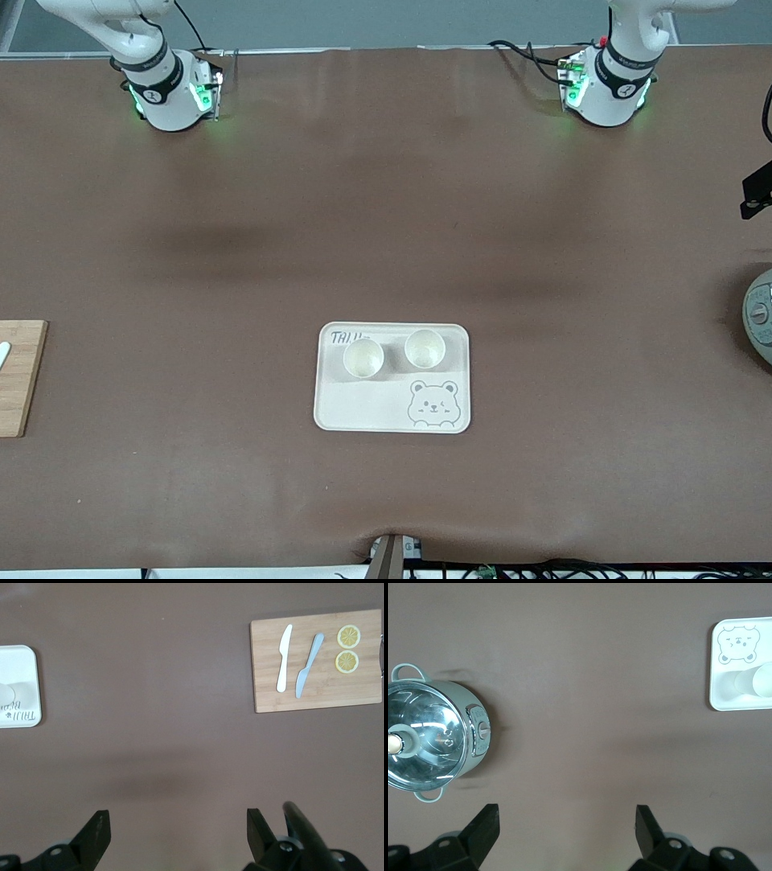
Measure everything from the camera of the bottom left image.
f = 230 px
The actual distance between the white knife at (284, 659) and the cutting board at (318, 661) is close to 88 mm.
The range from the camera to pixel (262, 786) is 639 mm.
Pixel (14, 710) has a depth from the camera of 639 mm.
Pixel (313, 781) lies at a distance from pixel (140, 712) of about 508 mm.
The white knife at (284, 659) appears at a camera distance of 595 mm.
